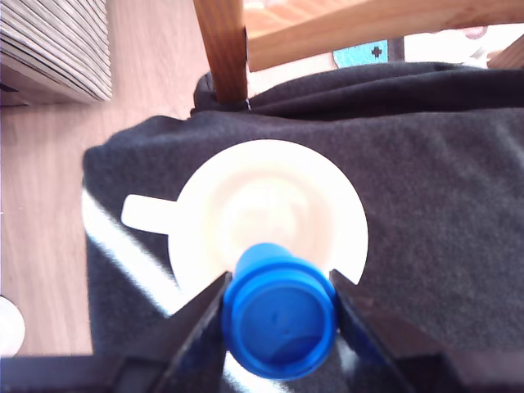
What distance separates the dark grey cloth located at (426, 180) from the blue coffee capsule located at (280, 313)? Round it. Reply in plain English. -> My estimate is 17 cm.
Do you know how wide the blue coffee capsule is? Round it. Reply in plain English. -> roughly 3 cm
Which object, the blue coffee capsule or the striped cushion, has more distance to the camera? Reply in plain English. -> The striped cushion, I'd say.
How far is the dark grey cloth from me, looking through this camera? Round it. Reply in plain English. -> Roughly 23 cm.
